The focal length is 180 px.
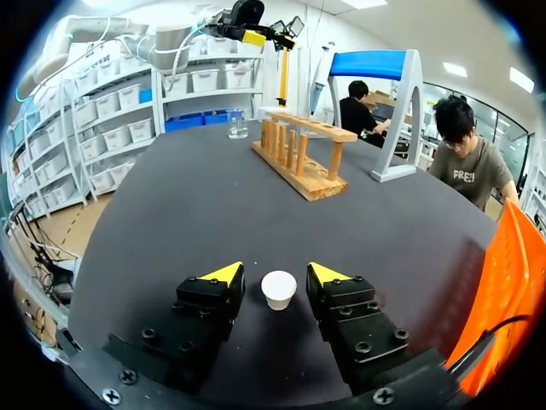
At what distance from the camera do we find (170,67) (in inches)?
12.68

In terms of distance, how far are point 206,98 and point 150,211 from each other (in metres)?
2.329

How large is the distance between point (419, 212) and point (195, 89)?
6.594 feet

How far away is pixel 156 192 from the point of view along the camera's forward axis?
9.22 inches

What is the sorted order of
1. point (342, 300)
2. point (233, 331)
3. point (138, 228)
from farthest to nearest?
point (138, 228) > point (233, 331) > point (342, 300)

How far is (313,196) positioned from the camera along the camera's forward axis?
8.83 inches

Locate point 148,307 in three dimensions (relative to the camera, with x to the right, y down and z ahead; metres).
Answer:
(-0.101, 0.085, 0.095)

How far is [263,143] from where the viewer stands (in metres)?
0.361

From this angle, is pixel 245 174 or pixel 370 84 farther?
pixel 370 84

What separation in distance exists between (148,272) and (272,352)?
125 mm

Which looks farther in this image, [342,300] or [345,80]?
[345,80]

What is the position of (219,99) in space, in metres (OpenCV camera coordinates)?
(-0.752, -1.320, 2.035)

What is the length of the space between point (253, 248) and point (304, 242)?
0.049 m

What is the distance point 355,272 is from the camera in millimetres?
136

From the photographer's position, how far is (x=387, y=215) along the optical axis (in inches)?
7.95

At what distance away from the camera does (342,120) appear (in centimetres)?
156.5

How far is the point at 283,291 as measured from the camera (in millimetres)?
97
